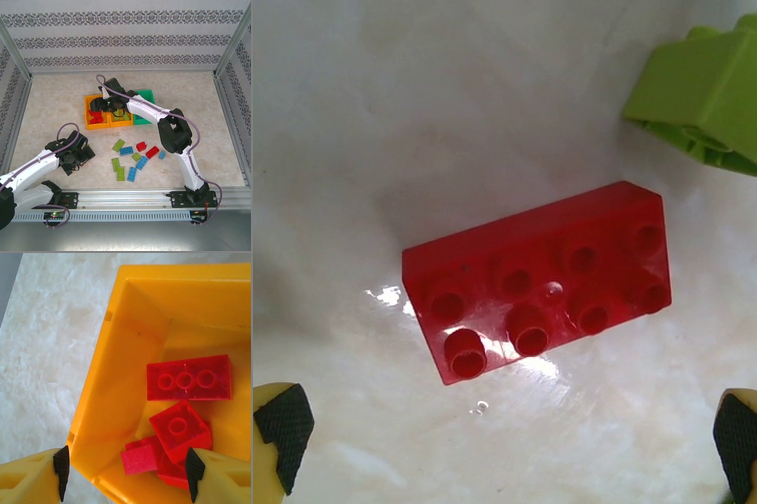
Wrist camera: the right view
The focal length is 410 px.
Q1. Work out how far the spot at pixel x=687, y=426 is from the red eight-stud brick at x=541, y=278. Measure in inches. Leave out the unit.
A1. 4.1

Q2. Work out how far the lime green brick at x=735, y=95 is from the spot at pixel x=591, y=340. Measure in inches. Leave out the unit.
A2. 3.2

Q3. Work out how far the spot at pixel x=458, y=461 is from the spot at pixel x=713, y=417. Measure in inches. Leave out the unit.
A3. 3.9

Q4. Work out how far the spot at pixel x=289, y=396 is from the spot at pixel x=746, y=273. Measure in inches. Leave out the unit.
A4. 5.4

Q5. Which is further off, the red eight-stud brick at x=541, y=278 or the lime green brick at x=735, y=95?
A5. red eight-stud brick

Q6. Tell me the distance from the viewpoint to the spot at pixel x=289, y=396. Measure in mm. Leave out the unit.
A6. 87

